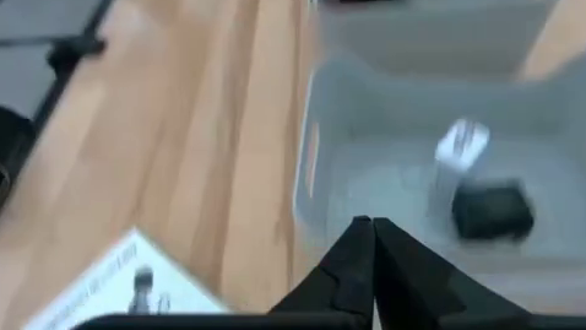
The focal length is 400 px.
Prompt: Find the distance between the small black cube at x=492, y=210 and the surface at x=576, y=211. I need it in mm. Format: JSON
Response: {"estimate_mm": 71}

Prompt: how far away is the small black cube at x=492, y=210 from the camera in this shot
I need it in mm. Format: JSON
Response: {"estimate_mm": 231}

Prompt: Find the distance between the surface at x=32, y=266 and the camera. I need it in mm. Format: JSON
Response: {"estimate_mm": 302}

